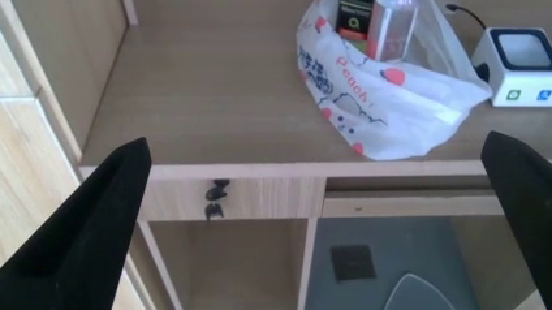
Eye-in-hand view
Q: Camera-to-point located at (522, 63) range? I need it in centimeters.
A: 58.0
Q: How far is the spot at pixel (103, 194) to the point located at (522, 63)? I need it in centimeters.
A: 61.9
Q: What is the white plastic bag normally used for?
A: It is normally used for carrying or holding items such as groceries.
Q: Checking: how far is the spot at pixel (81, 103) from my camera right now? I need it in centimeters.
A: 52.4
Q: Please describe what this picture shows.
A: The picture shows a light wooden desk or cabinet with a white plastic bag holding items on its surface, a white device to the right, a drawer and open compartments below, and two black gripper fingers in the foreground.
